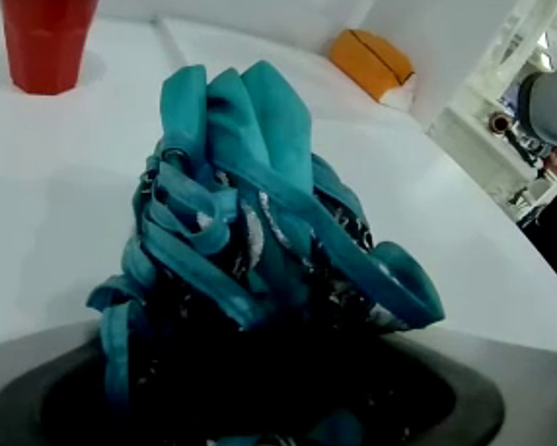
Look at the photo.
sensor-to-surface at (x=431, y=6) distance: 42 centimeters
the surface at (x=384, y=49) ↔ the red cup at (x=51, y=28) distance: 50 centimeters
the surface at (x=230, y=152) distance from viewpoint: 9 centimeters
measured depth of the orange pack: 45 centimeters
